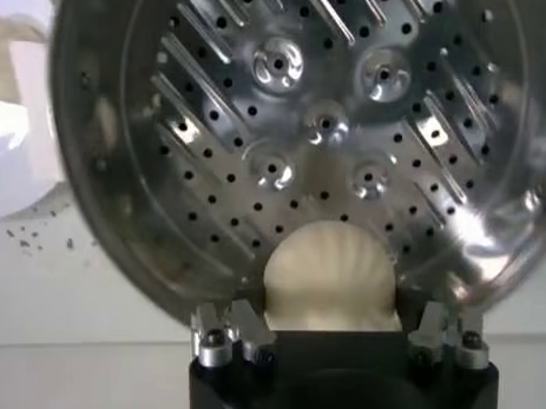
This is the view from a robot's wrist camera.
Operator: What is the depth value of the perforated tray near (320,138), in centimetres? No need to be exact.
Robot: about 27 centimetres
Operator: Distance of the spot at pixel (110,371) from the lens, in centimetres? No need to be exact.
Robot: about 51 centimetres
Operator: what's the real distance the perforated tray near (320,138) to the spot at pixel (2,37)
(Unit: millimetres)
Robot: about 338 millimetres
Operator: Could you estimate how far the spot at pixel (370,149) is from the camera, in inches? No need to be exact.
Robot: about 10 inches
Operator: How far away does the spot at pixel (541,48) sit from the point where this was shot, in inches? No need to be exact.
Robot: about 8 inches
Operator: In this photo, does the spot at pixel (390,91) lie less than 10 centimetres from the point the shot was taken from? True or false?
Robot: false
